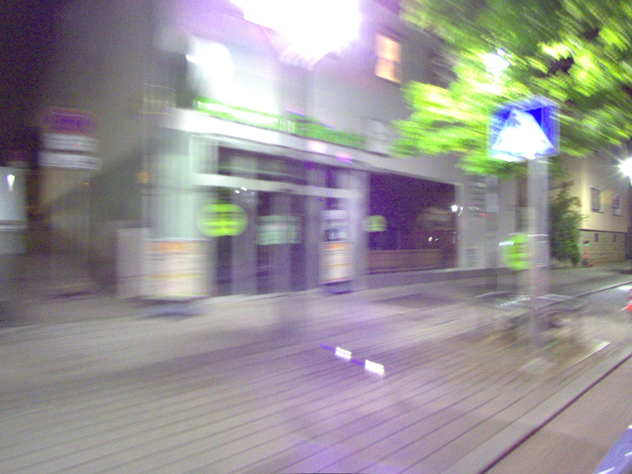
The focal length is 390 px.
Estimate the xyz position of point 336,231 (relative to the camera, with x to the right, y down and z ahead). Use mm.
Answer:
(520, -134, 9488)

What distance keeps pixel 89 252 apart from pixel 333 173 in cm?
733

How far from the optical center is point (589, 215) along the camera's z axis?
64.4ft

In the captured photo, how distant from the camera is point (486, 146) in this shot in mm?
5595

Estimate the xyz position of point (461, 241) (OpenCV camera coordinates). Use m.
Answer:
(4.61, 0.13, 12.30)

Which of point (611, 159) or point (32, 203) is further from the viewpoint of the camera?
point (32, 203)

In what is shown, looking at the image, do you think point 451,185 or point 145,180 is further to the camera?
point 451,185

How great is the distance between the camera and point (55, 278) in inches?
314

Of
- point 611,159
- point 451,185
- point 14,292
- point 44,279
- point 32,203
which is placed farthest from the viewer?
point 32,203

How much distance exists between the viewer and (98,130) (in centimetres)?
1107

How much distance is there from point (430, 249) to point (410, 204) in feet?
8.45

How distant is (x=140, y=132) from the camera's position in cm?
787

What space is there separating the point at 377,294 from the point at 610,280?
8825 mm

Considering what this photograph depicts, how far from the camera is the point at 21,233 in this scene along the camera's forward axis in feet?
49.6

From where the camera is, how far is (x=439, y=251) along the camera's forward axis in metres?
11.9

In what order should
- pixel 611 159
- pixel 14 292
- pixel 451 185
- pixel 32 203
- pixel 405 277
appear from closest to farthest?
pixel 14 292
pixel 405 277
pixel 451 185
pixel 611 159
pixel 32 203

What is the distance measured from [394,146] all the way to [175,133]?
3.74 metres

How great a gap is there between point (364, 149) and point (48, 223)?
1678 centimetres

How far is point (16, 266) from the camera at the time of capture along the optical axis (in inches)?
348

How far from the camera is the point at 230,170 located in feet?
28.8

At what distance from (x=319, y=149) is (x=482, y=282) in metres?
6.21

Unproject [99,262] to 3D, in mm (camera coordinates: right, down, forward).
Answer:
(-5413, 615, 9987)
